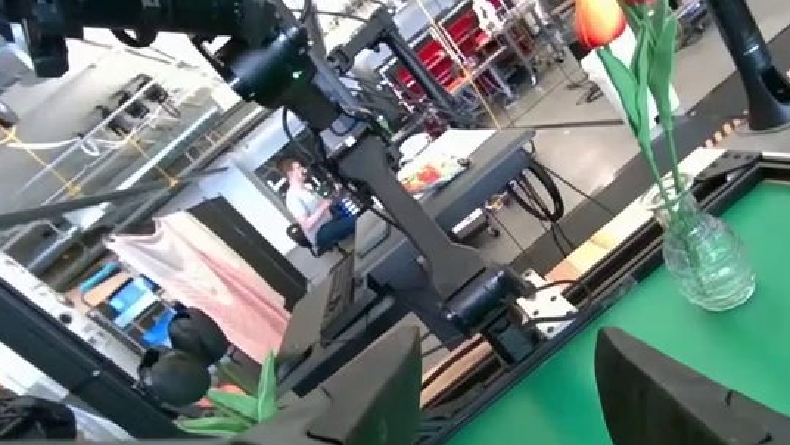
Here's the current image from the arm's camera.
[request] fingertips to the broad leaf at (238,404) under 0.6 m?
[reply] Yep.
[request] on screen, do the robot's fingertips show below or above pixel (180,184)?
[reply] Below.
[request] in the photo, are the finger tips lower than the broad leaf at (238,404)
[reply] Nope.
